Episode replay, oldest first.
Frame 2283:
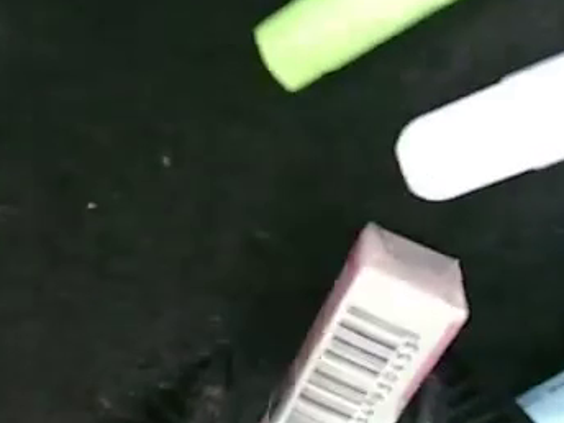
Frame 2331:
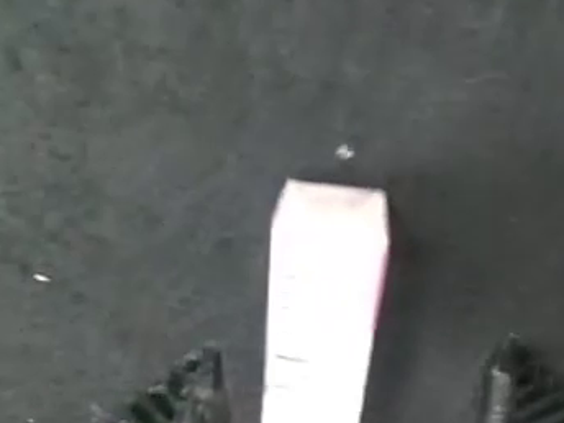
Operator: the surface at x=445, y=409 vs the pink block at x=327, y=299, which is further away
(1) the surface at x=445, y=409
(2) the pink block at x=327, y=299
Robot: (1) the surface at x=445, y=409
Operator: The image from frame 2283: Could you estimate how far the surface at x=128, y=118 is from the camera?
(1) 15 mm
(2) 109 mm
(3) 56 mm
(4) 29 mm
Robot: (2) 109 mm
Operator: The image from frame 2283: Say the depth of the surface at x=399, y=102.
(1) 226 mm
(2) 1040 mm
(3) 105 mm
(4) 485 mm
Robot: (3) 105 mm
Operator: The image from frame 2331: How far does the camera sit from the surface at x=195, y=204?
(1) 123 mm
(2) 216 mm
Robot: (1) 123 mm
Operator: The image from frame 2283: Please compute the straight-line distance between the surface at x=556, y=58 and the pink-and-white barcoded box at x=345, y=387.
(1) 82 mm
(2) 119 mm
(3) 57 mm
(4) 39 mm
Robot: (3) 57 mm
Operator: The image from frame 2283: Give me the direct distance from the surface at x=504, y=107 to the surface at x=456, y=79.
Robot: 9 mm.
